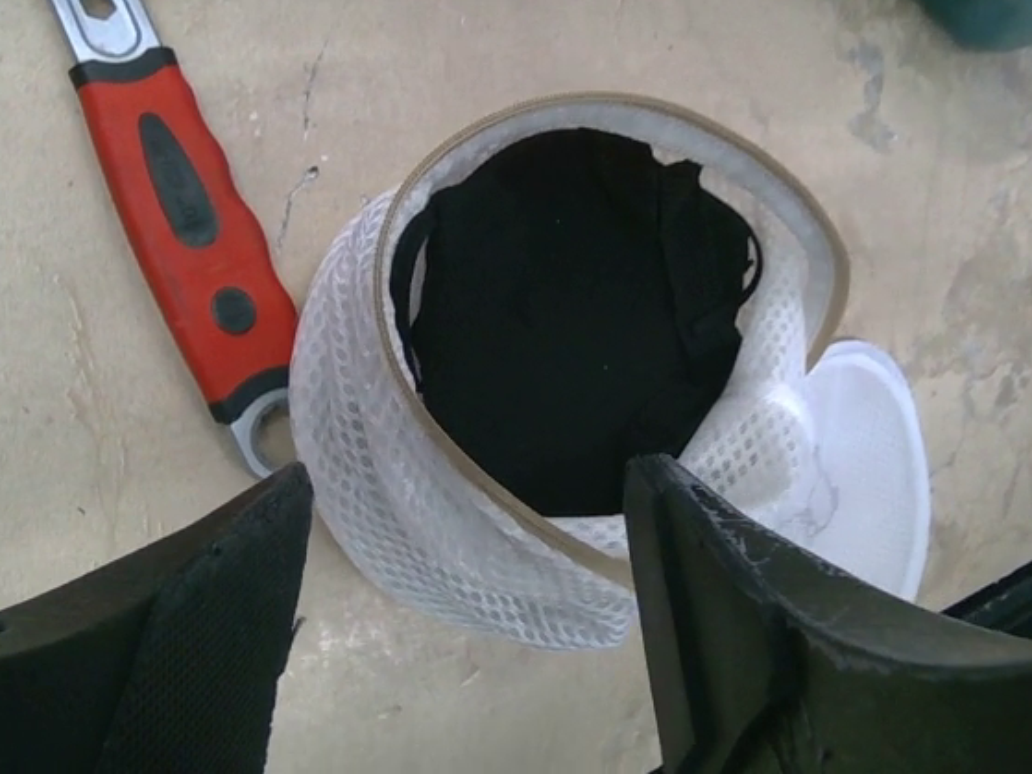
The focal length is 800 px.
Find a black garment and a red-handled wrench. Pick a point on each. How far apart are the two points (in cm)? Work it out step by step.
Black garment: at (573, 338), depth ≈ 24.4 cm
Red-handled wrench: at (192, 229), depth ≈ 22.7 cm
Offset in the image plane ≈ 11.5 cm
Depth offset = 24.4 - 22.7 = 1.7 cm
Total distance = √(offset in the image plane² + depth offset²) = √(11.5² + 1.7²) = 11.6 cm
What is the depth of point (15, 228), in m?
0.219
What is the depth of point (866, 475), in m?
0.371
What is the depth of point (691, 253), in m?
0.259
